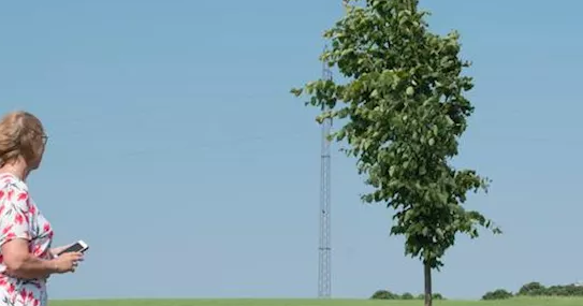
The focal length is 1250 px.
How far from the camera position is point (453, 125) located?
15786mm

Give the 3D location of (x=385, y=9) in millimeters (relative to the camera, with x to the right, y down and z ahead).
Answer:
(1214, -1847, 15978)

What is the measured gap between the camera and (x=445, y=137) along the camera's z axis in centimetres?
1554

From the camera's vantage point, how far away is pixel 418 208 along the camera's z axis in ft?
51.0

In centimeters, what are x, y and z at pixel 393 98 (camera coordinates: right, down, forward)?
(126, -68, 1541)

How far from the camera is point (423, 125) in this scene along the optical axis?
15302mm

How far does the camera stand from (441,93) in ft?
52.3

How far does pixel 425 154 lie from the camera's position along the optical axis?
15373 mm

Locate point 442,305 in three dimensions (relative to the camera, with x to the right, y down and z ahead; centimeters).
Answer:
(874, 881, 7153)

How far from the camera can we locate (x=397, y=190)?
15.5 m

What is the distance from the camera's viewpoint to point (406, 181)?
15291 millimetres

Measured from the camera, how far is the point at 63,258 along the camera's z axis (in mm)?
6838
